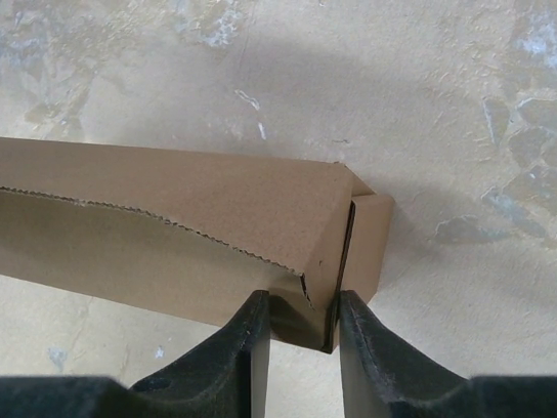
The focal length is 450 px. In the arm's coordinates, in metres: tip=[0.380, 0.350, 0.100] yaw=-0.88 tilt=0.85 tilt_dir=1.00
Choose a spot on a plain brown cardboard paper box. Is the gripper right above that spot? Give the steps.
Plain brown cardboard paper box: pixel (67, 220)
Going straight down, the gripper lands at: (304, 298)
Offset right in the image ≈ -0.108 m
Offset up in the image ≈ 0.025 m
Image right, in the arm's axes = (cos(yaw), sin(yaw)) = (cos(-0.88), sin(-0.88)) = (0.637, -0.771)
Image up, in the arm's axes = (-sin(yaw), cos(yaw)) = (0.771, 0.637)
Move = offset right * image right + offset up * image up = -0.108 * (0.637, -0.771) + 0.025 * (0.771, 0.637) = (-0.050, 0.099) m
Target = tip + move = (0.380, 0.350) + (-0.050, 0.099) = (0.330, 0.449) m
Distance to move = sqrt((-0.050)^2 + 0.099^2) = 0.111 m
Lined up (within 0.02 m)? 0.111 >= 0.02, so no
